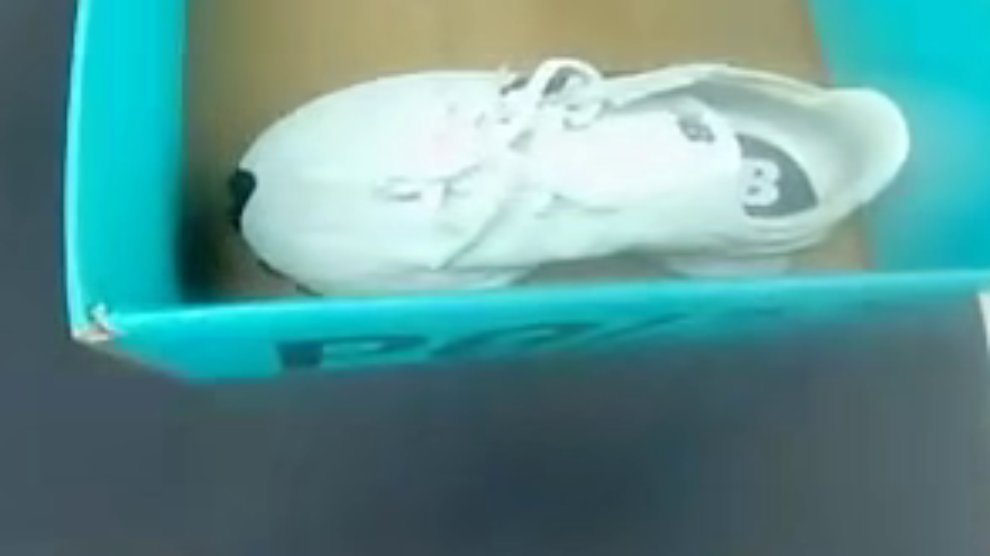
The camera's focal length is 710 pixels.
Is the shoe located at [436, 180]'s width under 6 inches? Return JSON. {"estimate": true}
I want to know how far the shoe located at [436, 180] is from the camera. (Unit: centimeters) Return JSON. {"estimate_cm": 25.2}
